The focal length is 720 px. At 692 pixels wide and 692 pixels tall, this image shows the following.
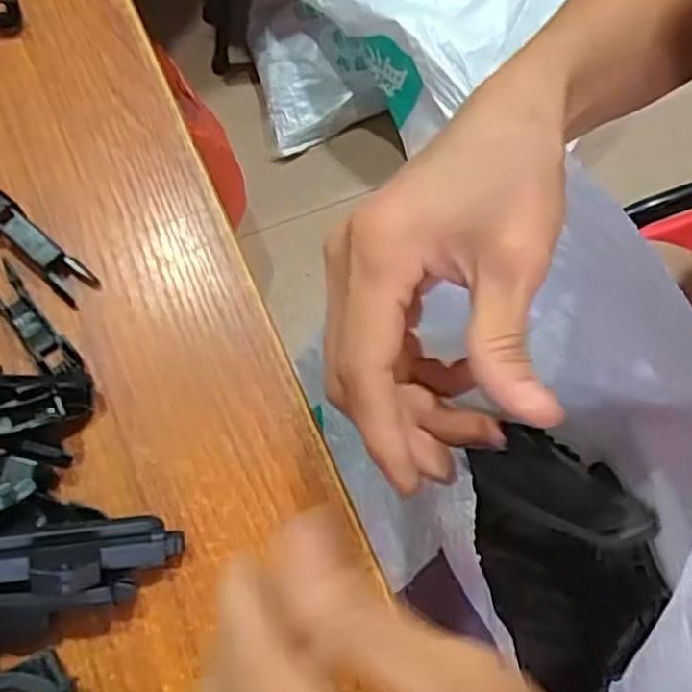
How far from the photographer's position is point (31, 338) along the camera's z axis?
0.26 m

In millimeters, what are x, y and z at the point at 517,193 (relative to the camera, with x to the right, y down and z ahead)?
(50, -45, 212)

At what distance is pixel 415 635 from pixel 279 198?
84.7 centimetres

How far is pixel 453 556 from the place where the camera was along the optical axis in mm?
291

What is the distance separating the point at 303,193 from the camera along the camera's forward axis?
969mm

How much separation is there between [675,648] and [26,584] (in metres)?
0.31

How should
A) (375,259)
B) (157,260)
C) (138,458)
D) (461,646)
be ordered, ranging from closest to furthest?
1. (461,646)
2. (375,259)
3. (138,458)
4. (157,260)

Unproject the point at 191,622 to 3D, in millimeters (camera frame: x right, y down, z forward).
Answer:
(-49, 88, 231)

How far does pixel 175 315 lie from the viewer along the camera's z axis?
0.27 m

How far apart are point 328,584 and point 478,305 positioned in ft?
0.30

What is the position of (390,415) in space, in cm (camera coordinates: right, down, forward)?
(1.3, 2.0, 20.9)

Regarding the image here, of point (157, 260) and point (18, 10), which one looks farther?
point (18, 10)

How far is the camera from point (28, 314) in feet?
0.86

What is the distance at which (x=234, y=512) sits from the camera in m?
0.24

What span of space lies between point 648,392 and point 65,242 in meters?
0.32

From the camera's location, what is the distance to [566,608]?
48.1cm

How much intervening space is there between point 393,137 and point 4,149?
0.80 m

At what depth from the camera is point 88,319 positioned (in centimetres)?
26.7

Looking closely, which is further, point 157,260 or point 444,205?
point 157,260

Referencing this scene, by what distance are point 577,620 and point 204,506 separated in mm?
333

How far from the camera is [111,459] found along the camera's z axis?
249 mm

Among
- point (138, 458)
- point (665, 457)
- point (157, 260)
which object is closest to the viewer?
point (138, 458)
